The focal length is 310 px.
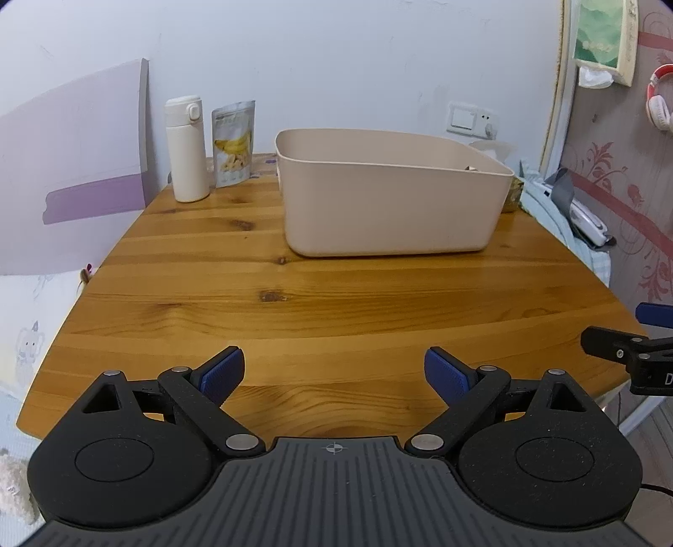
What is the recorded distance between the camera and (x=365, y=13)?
558mm

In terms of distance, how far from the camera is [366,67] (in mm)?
649

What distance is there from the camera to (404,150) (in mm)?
483

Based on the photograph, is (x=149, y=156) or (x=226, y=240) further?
(x=149, y=156)

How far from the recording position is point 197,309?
0.286 meters

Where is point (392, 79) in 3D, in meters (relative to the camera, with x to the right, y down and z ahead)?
(0.145, -0.496, 0.674)

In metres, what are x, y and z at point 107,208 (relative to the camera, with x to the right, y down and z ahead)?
(-0.577, -0.172, 0.632)

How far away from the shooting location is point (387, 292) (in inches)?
12.77

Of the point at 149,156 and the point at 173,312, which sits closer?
the point at 173,312

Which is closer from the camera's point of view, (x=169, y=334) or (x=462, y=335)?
(x=169, y=334)

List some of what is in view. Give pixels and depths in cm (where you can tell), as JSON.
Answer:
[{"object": "lilac board", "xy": [71, 142]}, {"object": "beige plastic bin", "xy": [392, 206], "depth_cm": 32.1}, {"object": "snack pouch", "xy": [233, 142], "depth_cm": 51.8}, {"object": "wooden table", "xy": [337, 294], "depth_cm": 31.8}, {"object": "white bottle", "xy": [186, 150], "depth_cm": 43.4}]

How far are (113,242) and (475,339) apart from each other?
2.747 feet

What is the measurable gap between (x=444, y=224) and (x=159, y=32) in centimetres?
78.4

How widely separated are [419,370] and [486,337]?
0.086 metres

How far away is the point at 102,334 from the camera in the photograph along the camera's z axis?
24.4cm

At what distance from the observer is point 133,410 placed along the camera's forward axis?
66 millimetres

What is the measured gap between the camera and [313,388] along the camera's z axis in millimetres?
227

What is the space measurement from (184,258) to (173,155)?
0.687 feet
